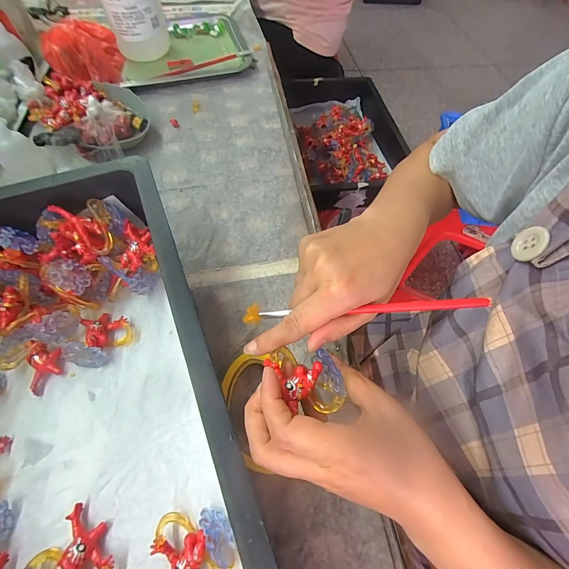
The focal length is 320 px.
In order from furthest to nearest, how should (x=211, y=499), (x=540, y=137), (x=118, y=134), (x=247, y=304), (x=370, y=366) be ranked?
(x=118, y=134), (x=370, y=366), (x=247, y=304), (x=211, y=499), (x=540, y=137)

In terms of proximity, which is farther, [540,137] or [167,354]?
[167,354]

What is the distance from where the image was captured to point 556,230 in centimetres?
19.9

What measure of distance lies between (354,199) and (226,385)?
57.0 cm

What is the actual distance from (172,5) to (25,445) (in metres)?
0.82

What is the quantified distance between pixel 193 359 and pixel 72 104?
0.42 meters

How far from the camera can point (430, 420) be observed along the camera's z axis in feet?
0.92

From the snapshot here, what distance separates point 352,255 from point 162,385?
20.4 centimetres

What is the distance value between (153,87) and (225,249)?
0.34 m

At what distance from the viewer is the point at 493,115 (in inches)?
10.25

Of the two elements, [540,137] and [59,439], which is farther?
[59,439]

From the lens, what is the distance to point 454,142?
28.9cm

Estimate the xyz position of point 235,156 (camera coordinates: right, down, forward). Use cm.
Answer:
(-6.9, -17.9, 45.1)

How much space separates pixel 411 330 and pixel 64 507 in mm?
367

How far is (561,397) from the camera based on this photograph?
6.50 inches

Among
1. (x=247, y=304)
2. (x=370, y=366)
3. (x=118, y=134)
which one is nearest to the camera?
(x=247, y=304)

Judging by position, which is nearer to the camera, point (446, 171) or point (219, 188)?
point (446, 171)

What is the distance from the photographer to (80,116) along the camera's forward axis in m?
0.43

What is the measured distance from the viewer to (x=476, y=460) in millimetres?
261

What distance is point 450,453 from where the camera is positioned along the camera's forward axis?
0.899 ft

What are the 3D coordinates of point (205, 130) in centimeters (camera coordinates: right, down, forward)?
(-11.7, -22.9, 47.8)

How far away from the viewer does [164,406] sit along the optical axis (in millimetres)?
281

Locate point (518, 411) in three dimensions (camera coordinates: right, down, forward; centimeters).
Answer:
(14.7, 8.0, 20.2)
